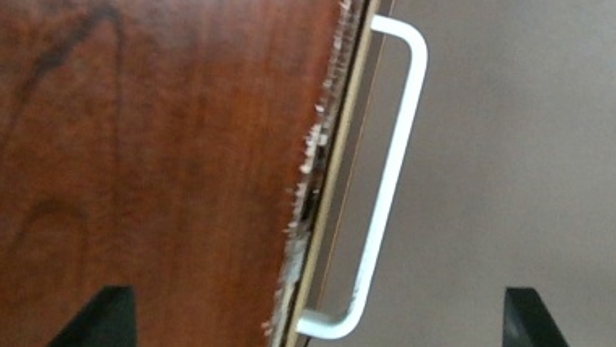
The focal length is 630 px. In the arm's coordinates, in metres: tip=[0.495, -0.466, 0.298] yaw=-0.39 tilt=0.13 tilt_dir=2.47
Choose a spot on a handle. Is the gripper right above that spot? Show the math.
Handle: at (315, 323)
Spot straight below the gripper: (377, 191)
Offset right in the picture ≈ -0.033 m
Offset up in the picture ≈ -0.071 m
Picture right, in the arm's axes = (cos(yaw), sin(yaw)) = (cos(-0.39), sin(-0.39)) = (0.925, -0.380)
Picture up, in the arm's axes = (-sin(yaw), cos(yaw)) = (0.380, 0.925)
Move = offset right × picture right + offset up × picture up = -0.033 × (0.925, -0.380) + (-0.071) × (0.380, 0.925) = (-0.058, -0.053) m
Target = tip + move = (0.495, -0.466) + (-0.058, -0.053) = (0.437, -0.519) m
Length of the move = √((-0.058)² + (-0.053)²) = 0.079 m
Lined up (within 0.02 m)? 0.079 ≥ 0.02, so no
